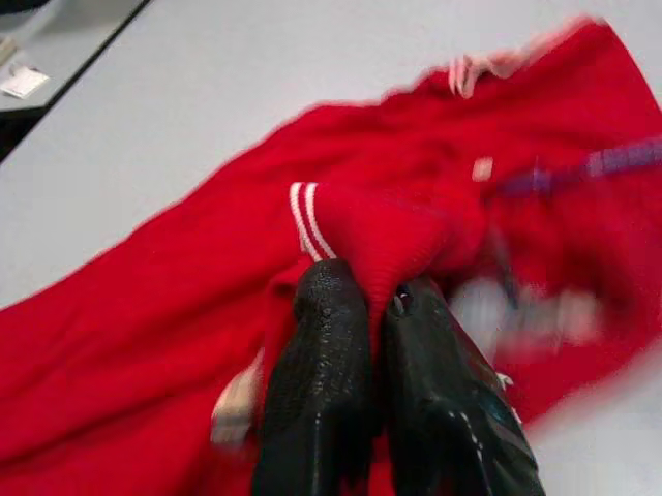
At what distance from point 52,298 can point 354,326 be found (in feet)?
1.060

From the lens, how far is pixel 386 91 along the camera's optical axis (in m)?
0.343

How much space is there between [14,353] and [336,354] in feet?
1.013

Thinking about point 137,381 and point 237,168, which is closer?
point 137,381

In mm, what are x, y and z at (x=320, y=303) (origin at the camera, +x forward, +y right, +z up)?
(69, -3, -9)

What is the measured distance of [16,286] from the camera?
1.189 ft

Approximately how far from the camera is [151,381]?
0.765 feet

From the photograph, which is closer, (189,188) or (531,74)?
(531,74)

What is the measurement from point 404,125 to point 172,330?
21.9 cm

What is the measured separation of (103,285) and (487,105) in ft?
1.002

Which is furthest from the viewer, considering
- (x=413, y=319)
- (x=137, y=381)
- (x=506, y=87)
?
(x=506, y=87)

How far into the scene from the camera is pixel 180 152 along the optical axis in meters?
0.397

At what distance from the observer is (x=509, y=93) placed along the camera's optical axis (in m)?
0.291

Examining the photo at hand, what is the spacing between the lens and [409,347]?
0.206 ft

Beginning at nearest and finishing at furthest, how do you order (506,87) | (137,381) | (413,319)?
(413,319)
(137,381)
(506,87)

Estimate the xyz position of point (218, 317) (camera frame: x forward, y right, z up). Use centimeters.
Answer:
(25.3, -7.2, -4.0)

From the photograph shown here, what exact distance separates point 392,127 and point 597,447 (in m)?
0.240

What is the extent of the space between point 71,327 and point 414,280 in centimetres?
28.1

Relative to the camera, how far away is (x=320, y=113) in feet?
1.145

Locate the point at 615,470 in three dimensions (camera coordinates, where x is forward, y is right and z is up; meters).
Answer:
(0.160, 0.109, -0.085)

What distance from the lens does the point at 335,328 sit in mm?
64

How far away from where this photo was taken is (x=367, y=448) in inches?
2.40

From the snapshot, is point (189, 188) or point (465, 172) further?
point (189, 188)
